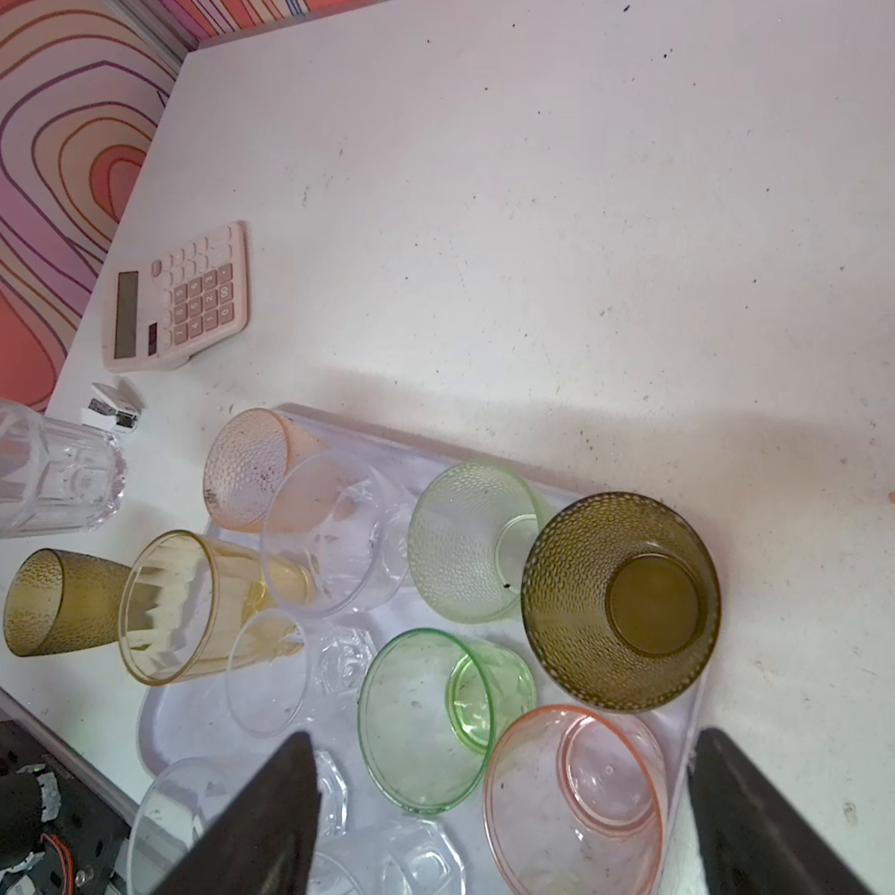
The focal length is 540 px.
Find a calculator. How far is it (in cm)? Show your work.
Pixel: (178, 304)
Edges: (102, 337), (246, 276)
Apparent size = √((246 - 102)² + (337 - 276)²) = 156 px
True size ≈ 15.4 cm
Depth = focal length × true size / apparent size = 540 × 15.4 / 156 = 53.3 cm
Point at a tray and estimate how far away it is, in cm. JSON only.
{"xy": [189, 726], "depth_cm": 41.1}
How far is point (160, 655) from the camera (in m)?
0.324
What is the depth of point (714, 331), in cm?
31.9
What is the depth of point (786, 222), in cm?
31.8
